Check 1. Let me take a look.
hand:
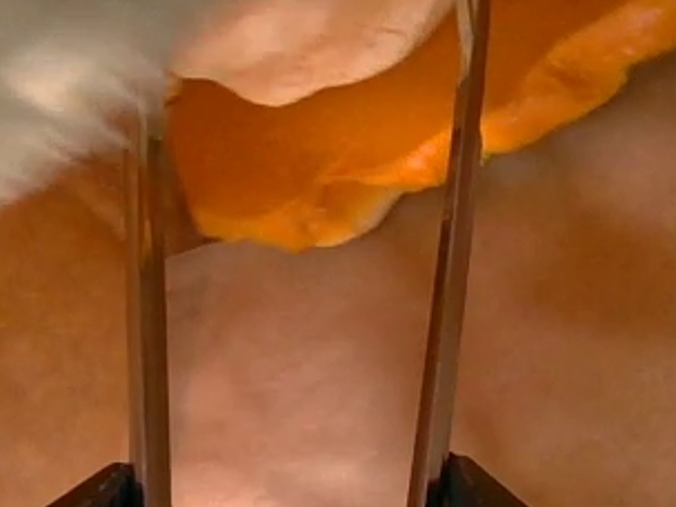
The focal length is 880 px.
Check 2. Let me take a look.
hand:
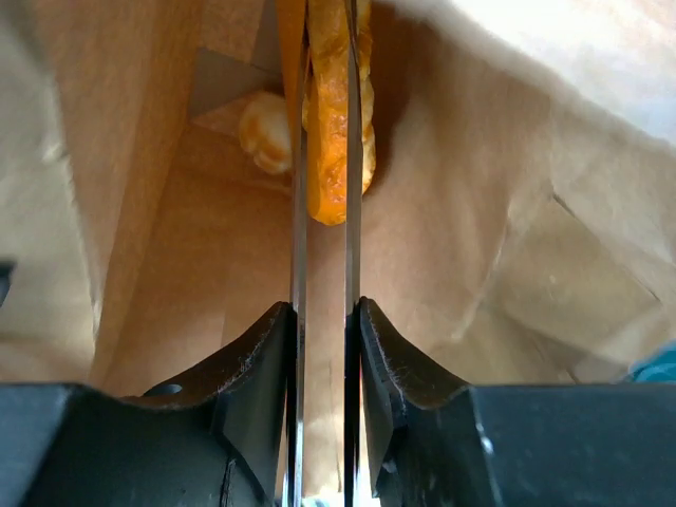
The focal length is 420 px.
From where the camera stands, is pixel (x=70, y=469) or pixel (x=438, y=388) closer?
pixel (x=70, y=469)
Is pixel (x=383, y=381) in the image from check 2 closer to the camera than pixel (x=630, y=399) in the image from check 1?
yes
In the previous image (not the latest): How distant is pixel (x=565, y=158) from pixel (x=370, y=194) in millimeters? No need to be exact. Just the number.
47
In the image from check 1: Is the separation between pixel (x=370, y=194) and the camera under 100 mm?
no
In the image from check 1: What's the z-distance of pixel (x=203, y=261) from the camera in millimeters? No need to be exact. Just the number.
244
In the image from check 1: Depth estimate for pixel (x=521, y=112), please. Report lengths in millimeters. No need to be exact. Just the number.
192
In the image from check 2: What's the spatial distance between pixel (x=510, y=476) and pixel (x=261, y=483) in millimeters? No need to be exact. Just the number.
66
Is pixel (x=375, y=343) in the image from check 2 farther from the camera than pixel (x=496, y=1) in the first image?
no
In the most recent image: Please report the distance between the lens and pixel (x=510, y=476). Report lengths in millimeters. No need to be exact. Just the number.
30
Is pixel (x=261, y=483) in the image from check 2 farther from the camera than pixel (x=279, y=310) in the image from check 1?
no
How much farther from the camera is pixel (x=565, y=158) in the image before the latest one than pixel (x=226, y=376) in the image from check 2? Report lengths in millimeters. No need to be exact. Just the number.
131
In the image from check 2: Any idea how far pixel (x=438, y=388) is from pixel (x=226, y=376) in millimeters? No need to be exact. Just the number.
41
